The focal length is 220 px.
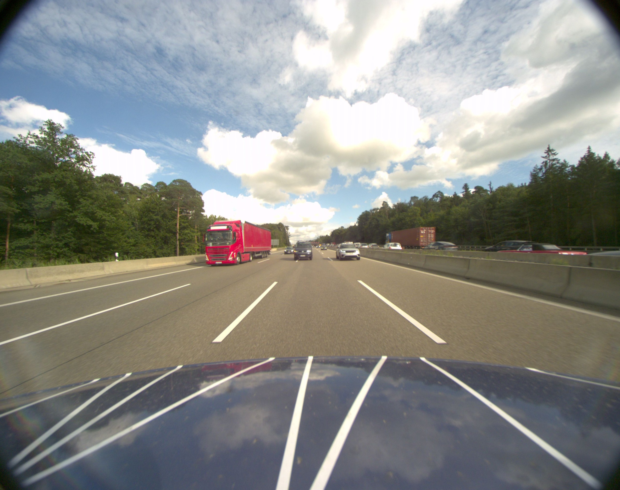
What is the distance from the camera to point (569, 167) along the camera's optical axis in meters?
44.7

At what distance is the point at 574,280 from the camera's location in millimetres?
5349

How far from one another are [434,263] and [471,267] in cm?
271

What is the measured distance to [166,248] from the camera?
5394cm

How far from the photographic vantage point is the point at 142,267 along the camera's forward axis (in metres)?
16.3

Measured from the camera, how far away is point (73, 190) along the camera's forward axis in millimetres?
32039

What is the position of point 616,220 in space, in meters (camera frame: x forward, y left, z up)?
(41.10, -57.61, 5.11)

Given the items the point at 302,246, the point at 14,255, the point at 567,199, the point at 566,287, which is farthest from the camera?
the point at 567,199

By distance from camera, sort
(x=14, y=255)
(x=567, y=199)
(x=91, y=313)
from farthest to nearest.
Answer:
(x=567, y=199) > (x=14, y=255) > (x=91, y=313)

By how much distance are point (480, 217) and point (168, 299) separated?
79.0 m

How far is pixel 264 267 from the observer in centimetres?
1693

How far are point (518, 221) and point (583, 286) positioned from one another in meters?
57.9

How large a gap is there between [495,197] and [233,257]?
7033cm

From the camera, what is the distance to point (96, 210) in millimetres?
31591

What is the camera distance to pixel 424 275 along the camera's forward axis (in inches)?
421

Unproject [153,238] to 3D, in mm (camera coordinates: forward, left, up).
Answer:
(53641, 38770, 2219)

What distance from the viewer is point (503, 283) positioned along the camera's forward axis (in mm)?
7259

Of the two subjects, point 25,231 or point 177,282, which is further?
point 25,231

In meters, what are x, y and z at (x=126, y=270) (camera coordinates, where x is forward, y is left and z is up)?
(14.87, 12.61, -1.61)

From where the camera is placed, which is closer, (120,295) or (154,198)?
(120,295)

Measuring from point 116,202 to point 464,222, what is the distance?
8709 cm

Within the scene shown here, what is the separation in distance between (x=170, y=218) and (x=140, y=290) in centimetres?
5675
